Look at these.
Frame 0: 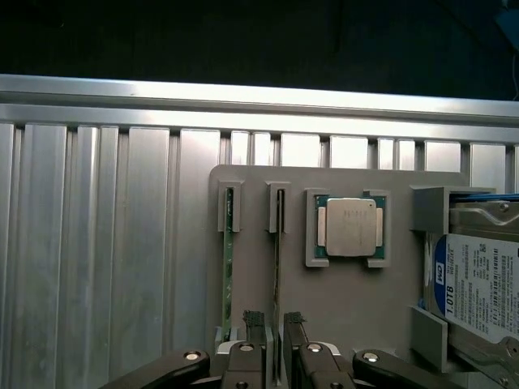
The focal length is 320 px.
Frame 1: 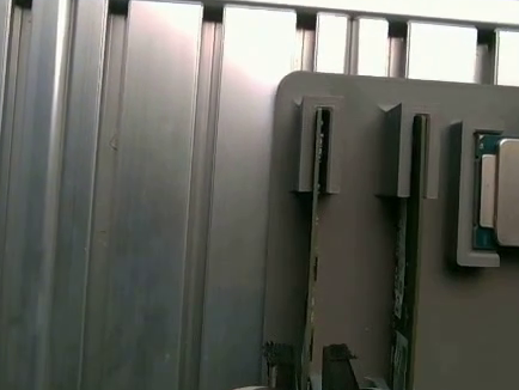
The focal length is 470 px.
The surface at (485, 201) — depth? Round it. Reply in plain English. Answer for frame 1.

Estimated at 18 centimeters.

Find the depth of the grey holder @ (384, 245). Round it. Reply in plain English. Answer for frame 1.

Looks like 19 centimeters.

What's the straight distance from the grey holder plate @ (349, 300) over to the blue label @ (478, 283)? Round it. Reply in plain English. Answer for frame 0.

About 9 centimeters.

